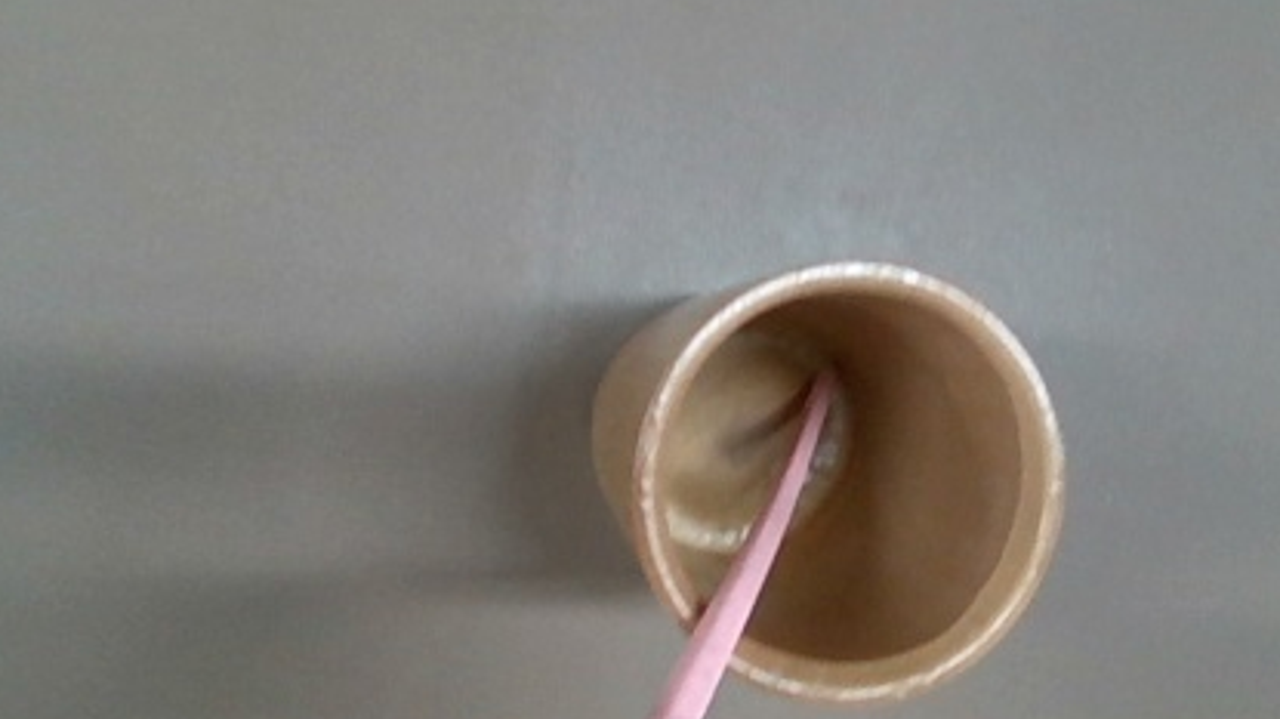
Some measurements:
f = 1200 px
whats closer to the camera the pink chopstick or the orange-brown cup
The pink chopstick
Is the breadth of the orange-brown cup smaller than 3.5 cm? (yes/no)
No
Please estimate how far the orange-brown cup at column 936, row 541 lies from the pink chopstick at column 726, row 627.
7.7 cm
